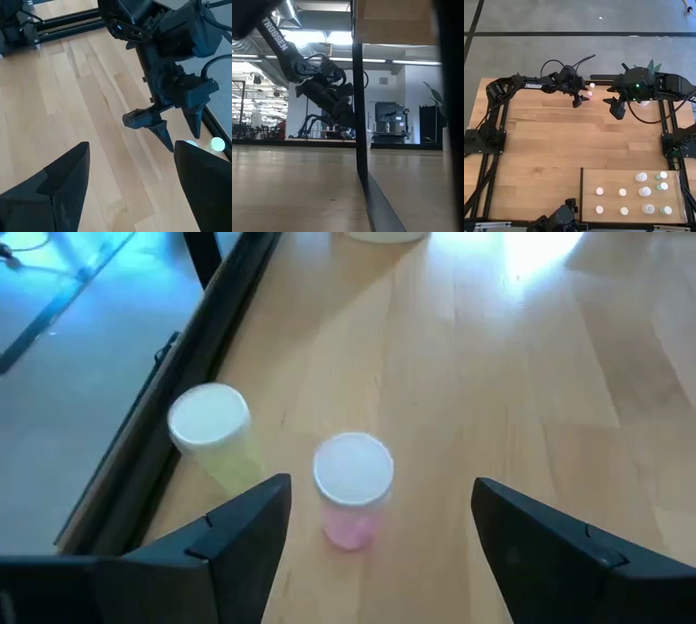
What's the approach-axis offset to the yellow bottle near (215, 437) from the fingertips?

Roughly 1.8 cm.

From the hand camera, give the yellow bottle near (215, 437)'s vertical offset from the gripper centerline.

1.2 cm up.

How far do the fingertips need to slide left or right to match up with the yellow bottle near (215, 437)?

5.7 cm left.

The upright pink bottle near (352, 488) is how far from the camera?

Roughly 11.2 cm.

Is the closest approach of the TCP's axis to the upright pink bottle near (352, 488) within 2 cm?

Yes.

